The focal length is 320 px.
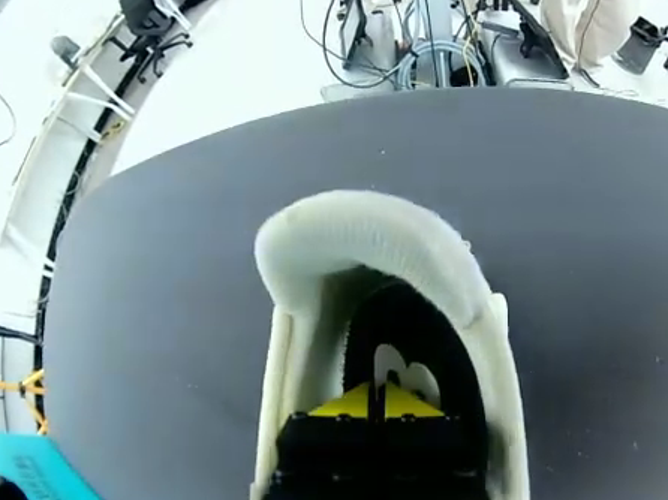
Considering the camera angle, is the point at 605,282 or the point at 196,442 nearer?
the point at 605,282

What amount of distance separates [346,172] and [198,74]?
2461 millimetres

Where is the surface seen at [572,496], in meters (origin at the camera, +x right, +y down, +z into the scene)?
(0.124, 0.131, 0.091)

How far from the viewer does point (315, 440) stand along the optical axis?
0.231 ft

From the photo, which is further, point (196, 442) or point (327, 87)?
point (327, 87)

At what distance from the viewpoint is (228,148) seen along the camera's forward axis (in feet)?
0.861

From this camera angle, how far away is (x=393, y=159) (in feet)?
0.650

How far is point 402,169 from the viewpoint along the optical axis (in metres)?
0.193

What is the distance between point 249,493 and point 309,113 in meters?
0.283

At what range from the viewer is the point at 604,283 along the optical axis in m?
0.126

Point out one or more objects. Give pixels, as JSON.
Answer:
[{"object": "shoe", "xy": [382, 255]}]

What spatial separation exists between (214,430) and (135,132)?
2653 millimetres

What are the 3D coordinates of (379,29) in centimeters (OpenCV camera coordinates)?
(13.8, -81.2, 94.1)

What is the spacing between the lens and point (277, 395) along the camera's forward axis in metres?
0.090

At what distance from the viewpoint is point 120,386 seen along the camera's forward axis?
0.224 meters

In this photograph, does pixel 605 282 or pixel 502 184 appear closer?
pixel 605 282

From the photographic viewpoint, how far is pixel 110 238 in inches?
11.85

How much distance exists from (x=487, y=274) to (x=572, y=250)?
2.15 inches
